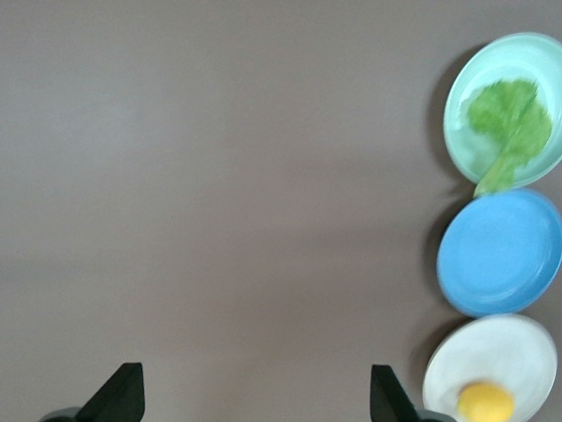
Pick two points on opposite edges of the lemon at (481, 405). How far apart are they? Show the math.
Physical size ≈ 8.4 cm
Edges: (458, 405), (513, 405)
Size in the image = 513 − 458 = 55 px
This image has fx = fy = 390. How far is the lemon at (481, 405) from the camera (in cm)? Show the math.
Depth = focal length × physical size / size in the image = 390 × 8.4 / 55 = 59.6 cm
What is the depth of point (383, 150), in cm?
53.9
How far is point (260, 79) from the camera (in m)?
0.501
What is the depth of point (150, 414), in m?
0.613
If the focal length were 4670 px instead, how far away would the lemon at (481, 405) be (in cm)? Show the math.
Depth = focal length × physical size / size in the image = 4670 × 8.4 / 55 = 713.2 cm
